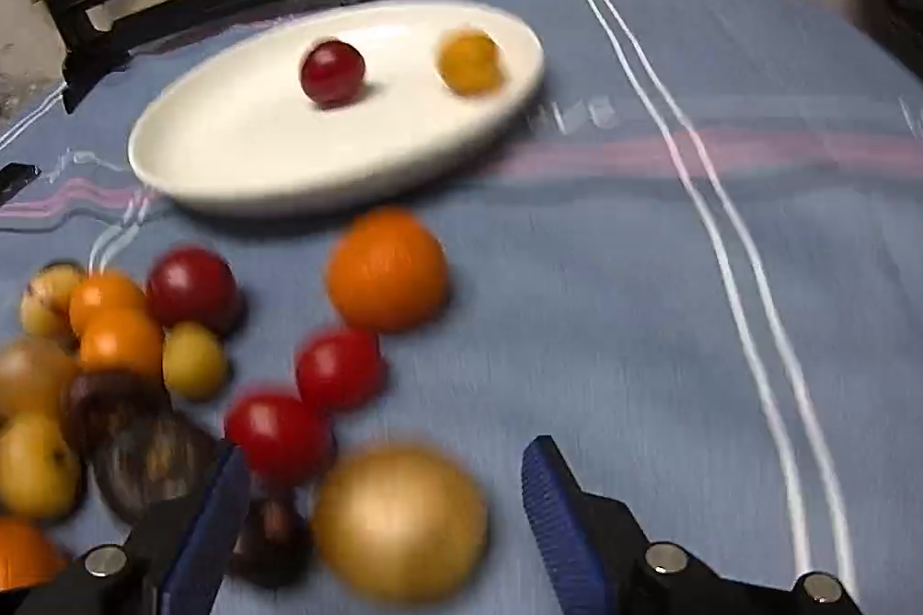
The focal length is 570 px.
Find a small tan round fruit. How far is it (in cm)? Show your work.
Position in the image: (194, 366)
Opposite edges: (194, 322), (194, 400)
Span in pixels = 400 - 322 = 78 px
Real span: about 2.9 cm
Distance = focal length * real span / span in pixels = 570 * 2.9 / 78 = 21.2 cm
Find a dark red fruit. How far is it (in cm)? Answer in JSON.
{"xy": [332, 72], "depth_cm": 32.7}
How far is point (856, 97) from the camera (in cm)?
23.4
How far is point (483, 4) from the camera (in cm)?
42.6
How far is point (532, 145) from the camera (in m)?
0.268
